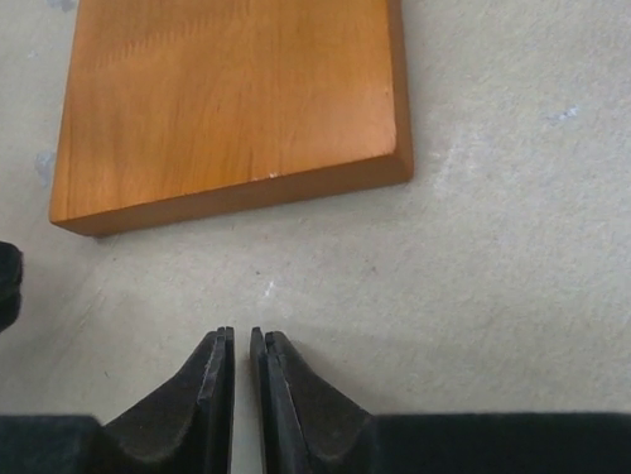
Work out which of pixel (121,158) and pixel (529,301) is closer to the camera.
Pixel (529,301) is closer to the camera.
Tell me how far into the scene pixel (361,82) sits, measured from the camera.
Close to 148 millimetres.
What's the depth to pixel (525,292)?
Its depth is about 135 millimetres.
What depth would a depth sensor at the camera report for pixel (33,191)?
Approximately 217 millimetres.
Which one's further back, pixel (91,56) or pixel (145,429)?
Farther: pixel (91,56)
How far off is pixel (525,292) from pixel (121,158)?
approx 125 millimetres
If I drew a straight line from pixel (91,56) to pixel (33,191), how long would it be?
Approximately 63 millimetres.
